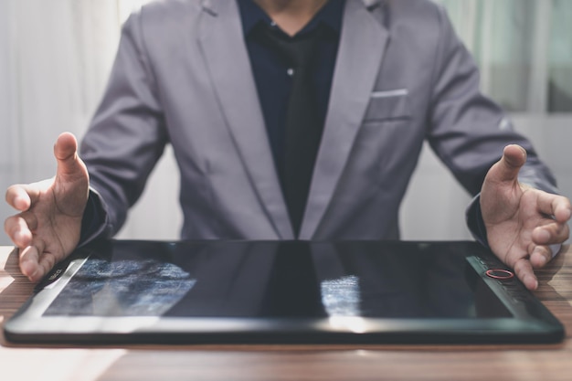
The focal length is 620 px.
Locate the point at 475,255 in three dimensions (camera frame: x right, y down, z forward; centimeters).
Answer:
(21, 7, 69)

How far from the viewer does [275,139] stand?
1121 mm

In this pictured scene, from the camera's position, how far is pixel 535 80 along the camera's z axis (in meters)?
1.85

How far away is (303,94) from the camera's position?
109cm

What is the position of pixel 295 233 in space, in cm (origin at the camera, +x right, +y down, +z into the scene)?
(2, 7, 108)

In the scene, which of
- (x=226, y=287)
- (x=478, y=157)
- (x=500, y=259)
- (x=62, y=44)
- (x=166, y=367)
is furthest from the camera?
(x=62, y=44)

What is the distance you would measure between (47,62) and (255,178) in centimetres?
106

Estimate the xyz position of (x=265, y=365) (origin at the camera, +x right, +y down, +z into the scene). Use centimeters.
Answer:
(-1, 13, 45)

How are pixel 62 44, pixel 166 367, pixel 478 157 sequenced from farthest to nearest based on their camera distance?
pixel 62 44 → pixel 478 157 → pixel 166 367

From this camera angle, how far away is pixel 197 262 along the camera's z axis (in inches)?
25.5

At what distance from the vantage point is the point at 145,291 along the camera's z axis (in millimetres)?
559

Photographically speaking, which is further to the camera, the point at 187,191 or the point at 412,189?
the point at 412,189

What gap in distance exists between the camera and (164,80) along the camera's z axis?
3.63 feet

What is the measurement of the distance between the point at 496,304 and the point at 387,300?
3.7 inches

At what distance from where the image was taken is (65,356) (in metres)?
0.46

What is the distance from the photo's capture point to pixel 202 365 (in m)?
0.45

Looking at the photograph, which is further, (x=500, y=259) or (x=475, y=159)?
(x=475, y=159)

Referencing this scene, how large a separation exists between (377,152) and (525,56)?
3.23ft

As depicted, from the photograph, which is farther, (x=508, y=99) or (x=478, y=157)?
(x=508, y=99)

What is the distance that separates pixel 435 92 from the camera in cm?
116

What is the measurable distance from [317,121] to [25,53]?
112cm

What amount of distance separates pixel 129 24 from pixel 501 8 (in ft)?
3.83

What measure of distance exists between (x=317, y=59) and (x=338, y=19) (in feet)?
0.28
